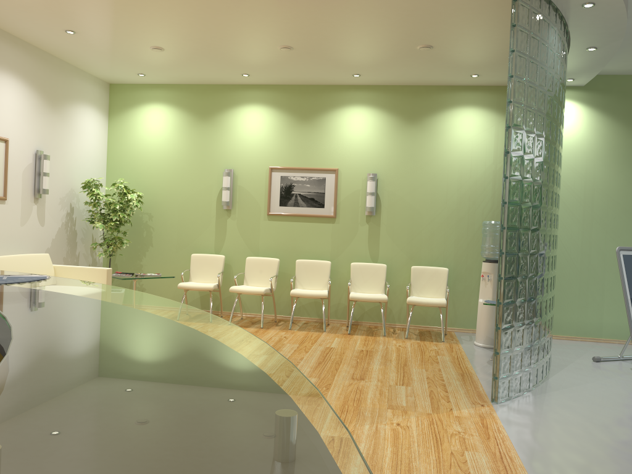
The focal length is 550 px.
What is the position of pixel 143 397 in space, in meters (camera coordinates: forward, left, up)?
(0.62, 0.20, -0.18)

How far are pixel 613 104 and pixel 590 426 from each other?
4.85 meters

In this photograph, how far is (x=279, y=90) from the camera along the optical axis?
25.6ft

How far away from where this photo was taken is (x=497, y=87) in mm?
7356

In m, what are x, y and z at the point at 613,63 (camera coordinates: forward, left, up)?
(6.67, -3.62, 2.12)

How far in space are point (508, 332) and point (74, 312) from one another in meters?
3.90

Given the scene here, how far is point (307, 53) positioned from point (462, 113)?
239cm

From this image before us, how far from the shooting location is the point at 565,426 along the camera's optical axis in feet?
12.8

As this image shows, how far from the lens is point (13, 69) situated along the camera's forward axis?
6.22m

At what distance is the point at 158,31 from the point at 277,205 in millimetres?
2886

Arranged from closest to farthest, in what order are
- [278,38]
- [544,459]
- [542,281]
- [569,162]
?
[544,459], [542,281], [278,38], [569,162]

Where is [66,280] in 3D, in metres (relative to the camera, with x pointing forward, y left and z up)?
(1.71, 0.78, -0.14)

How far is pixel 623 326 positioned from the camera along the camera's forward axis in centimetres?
714

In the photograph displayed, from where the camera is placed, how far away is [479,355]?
6.09m

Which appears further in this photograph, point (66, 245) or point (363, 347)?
point (66, 245)

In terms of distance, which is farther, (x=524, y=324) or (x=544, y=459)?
(x=524, y=324)

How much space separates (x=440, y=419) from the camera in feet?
12.9

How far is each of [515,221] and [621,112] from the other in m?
3.90

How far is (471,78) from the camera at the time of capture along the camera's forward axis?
7.05 metres

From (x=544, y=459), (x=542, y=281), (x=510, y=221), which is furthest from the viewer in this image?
(x=542, y=281)

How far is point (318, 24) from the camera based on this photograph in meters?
5.45

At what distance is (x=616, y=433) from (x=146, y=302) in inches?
147

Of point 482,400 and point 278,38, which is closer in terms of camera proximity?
point 482,400
